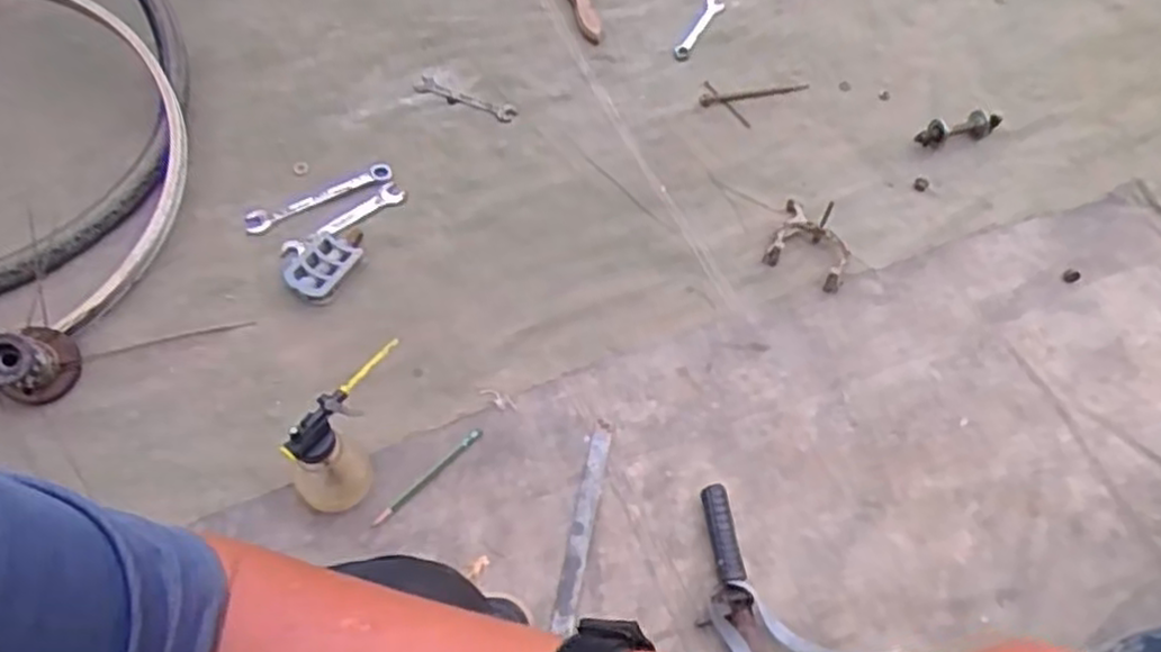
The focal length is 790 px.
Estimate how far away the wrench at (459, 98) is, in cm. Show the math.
Edge pixels: (419, 82), (516, 116)
Real span across the view ≈ 15.5 cm
Apparent span = √((516 - 419)² + (116 - 82)²) = 103 px
Distance from the camera = focal length × real span / apparent span = 790 × 15.5 / 103 = 118.9 cm
